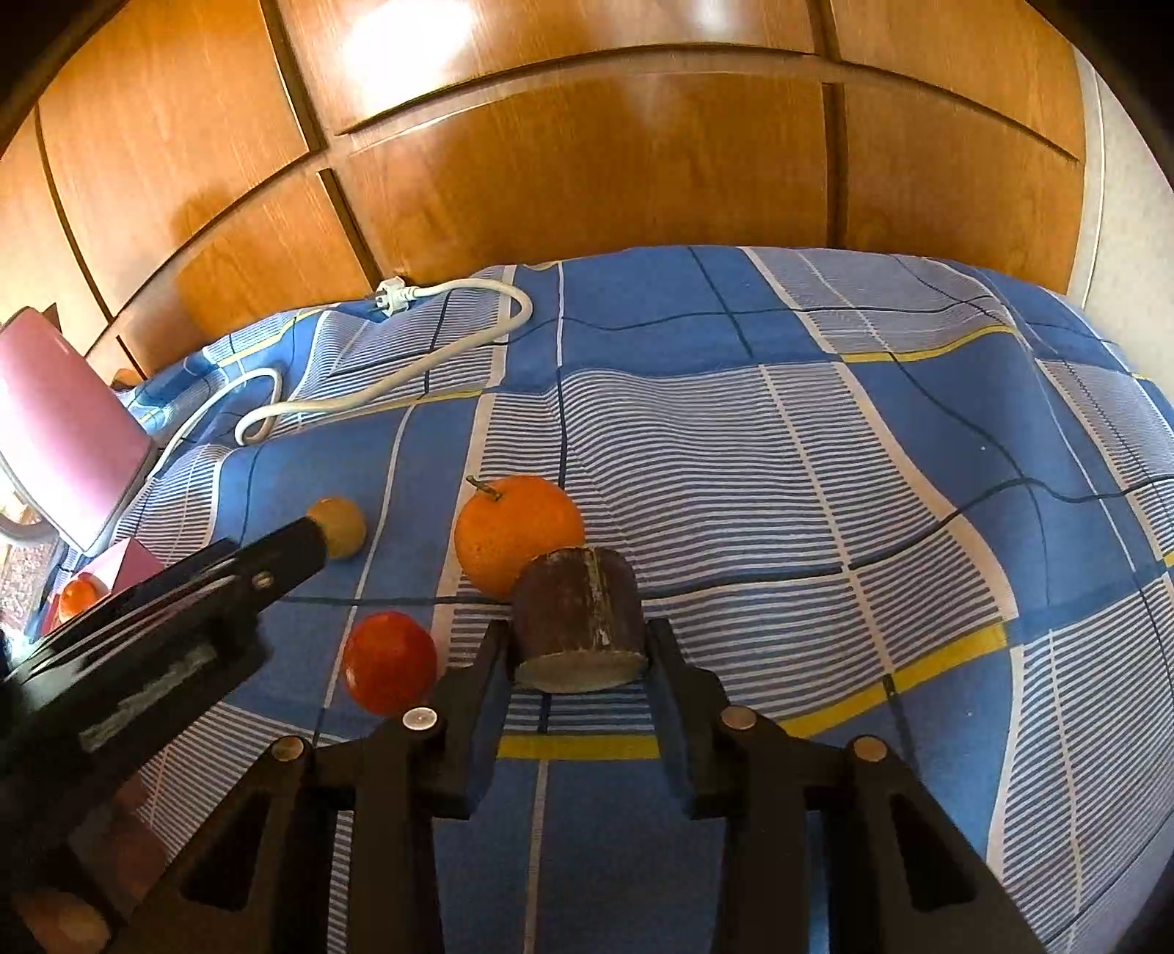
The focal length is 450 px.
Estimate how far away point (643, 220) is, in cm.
28.9
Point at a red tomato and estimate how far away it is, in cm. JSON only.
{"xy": [389, 657], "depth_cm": 11.3}
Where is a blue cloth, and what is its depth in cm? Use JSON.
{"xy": [886, 488], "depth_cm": 13.6}
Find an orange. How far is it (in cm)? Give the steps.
Location: (519, 518)
Endpoints: (458, 559), (558, 487)
Size in pixels = √((558 − 458)² + (559 − 487)²) = 123 px
Real size ≈ 3.6 cm
Depth = focal length × real size ÷ size in pixels = 450 × 3.6 ÷ 123 = 13.2 cm
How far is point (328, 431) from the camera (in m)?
0.211
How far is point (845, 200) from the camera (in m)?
0.252
